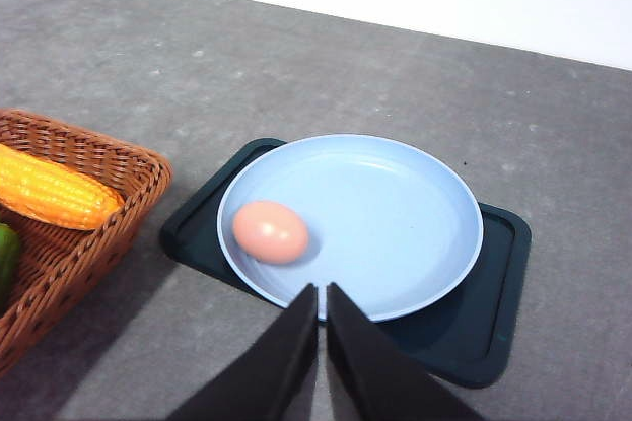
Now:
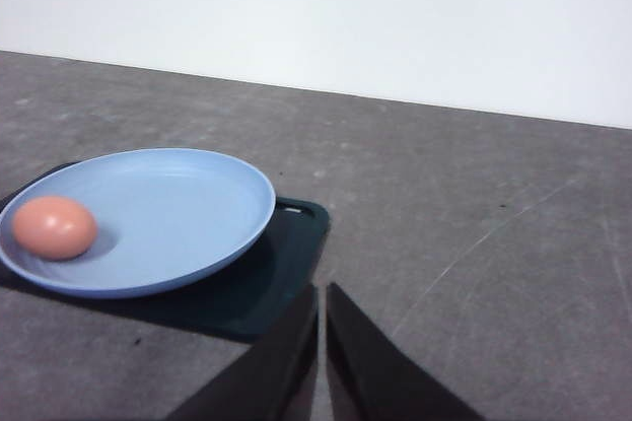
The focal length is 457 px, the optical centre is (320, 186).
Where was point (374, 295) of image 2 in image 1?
[591, 344]
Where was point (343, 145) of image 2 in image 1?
[531, 127]
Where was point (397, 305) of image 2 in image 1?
[617, 361]
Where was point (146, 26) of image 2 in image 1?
out of view
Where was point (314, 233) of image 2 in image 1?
[517, 255]
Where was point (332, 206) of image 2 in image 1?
[528, 215]
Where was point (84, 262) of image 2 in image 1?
[294, 267]
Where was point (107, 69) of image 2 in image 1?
[267, 11]
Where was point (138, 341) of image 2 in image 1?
hidden
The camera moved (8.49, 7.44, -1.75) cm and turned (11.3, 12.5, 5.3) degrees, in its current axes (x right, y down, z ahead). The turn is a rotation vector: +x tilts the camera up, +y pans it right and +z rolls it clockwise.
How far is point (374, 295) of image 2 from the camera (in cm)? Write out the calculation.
Same point in image 1: (591, 344)
Lens distortion: small
Corrected for the turn = (591, 344) rotated by (-11.3, -12.5, -5.3) degrees = (502, 409)
Shift in x = 502 - 374 = 128 px
Pixels from centre = 502 - 320 = 182 px
Depth = (focal length * move right - pixels from centre * move ahead) / shift = (457 * 8.49 - 182 * (-1.75)) / 128 = (3879.93 - (-318.5)) / 128 = 4198.43 / 128 = 32.8 cm
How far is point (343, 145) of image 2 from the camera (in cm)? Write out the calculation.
Same point in image 1: (531, 127)
Lens distortion: small
Corrected for the turn = (531, 127) rotated by (-11.3, -12.5, -5.3) degrees = (416, 205)
Shift in x = 416 - 343 = 73 px
Pixels from centre = 416 - 320 = 96 px
Depth = (focal length * move right - pixels from centre * move ahead) / shift = (457 * 8.49 - 96 * (-1.75)) / 73 = (3879.93 - (-168)) / 73 = 4047.93 / 73 = 55.5 cm
